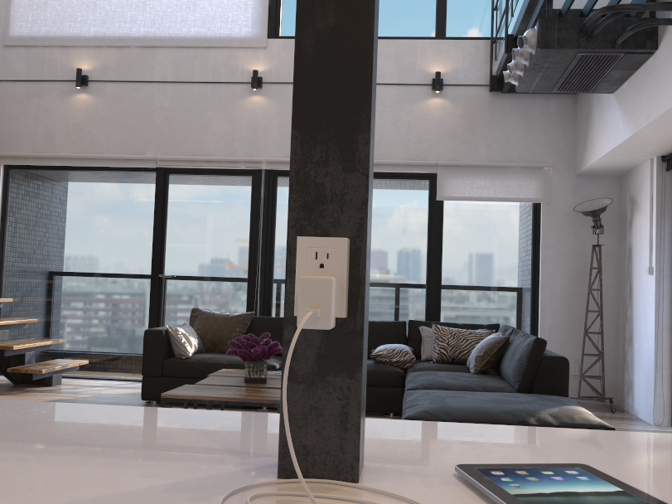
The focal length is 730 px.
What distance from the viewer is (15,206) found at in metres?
7.24

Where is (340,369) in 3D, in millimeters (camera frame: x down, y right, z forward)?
(143, 6, 899)

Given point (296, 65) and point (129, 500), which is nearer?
point (129, 500)

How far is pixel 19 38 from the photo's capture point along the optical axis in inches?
285

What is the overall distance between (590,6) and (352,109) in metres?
4.41

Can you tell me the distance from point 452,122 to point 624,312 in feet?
7.50

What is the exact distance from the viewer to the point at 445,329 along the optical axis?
19.4ft

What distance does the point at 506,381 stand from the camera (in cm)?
494

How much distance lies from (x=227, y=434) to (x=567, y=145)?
20.0 ft

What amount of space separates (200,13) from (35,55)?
5.54ft

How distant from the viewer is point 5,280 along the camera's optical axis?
721 cm

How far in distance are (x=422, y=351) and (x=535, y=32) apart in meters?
2.68

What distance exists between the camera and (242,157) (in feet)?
22.8

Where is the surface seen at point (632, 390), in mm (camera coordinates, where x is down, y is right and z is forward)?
(1142, 2456, 6055)

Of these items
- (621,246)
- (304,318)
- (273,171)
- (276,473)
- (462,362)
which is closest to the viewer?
(304,318)

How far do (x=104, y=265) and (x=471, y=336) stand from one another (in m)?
3.58

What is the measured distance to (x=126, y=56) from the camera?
7.14m

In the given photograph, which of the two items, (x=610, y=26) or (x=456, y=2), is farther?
(x=456, y=2)

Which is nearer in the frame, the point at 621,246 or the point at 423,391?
the point at 423,391

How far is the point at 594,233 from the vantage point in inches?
260

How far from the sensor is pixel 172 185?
7.11 m

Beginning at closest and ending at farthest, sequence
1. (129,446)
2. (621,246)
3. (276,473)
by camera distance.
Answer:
(276,473), (129,446), (621,246)

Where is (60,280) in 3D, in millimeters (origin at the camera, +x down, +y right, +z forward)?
(276, -2669, 7150)
